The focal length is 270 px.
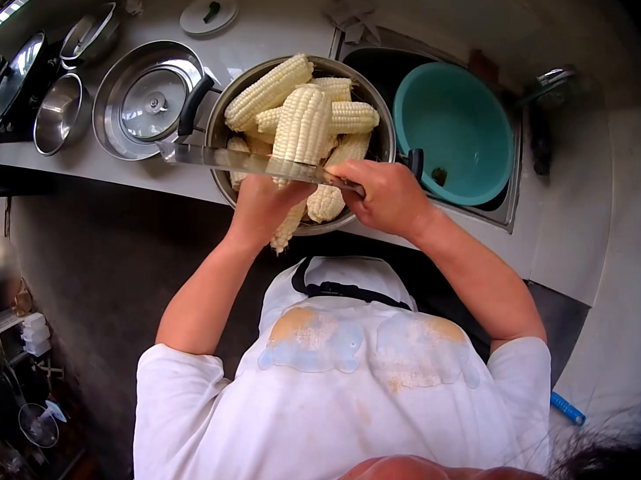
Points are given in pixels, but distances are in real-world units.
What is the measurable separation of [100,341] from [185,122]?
183.6cm

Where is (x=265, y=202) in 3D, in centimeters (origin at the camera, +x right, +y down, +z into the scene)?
(-5.9, -4.1, 28.5)

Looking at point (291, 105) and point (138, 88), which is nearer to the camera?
point (291, 105)

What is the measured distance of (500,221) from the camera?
607 millimetres

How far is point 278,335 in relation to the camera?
250mm

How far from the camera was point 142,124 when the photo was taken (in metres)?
0.469

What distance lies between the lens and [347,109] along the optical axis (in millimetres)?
382

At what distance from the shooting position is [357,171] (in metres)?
0.266

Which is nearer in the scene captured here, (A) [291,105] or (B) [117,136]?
(A) [291,105]

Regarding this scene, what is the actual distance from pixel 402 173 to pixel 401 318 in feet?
0.531

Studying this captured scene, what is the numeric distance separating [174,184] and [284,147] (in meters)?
0.378

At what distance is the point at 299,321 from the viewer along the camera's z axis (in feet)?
0.863

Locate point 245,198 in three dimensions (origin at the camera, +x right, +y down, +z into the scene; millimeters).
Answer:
(-86, -48, 297)

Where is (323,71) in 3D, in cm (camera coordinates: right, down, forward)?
(1.3, -28.1, 38.2)

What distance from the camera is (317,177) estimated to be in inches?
12.20

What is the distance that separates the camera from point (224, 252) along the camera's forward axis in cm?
28.7

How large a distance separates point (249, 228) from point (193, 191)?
0.339 m

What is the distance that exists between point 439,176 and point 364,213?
20.98 inches

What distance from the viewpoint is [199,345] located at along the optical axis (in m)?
0.290

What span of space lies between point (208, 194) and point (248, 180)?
0.294m
